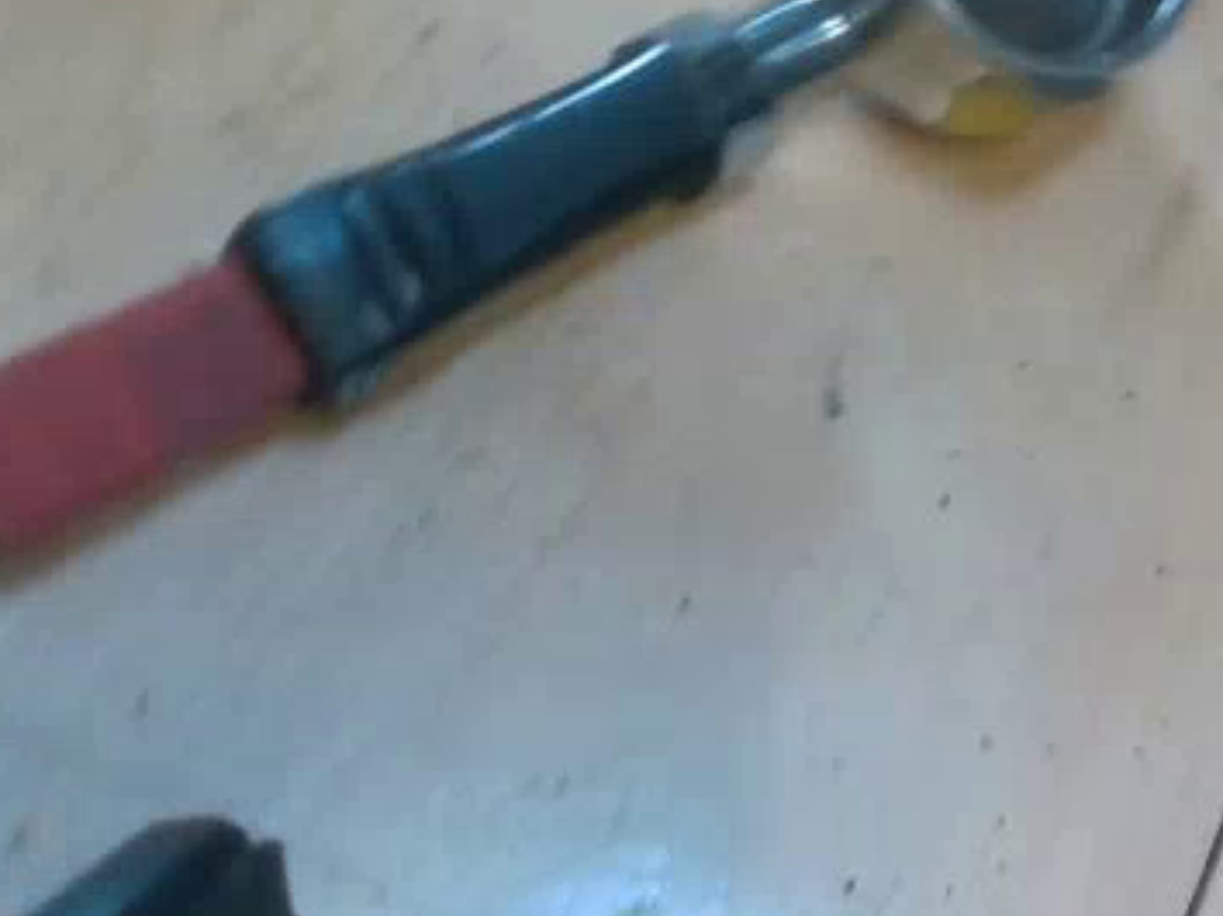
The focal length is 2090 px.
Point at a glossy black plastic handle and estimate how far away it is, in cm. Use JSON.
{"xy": [381, 254], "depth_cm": 29.5}
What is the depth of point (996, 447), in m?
0.33
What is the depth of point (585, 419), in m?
0.31
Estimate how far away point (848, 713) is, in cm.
30.4
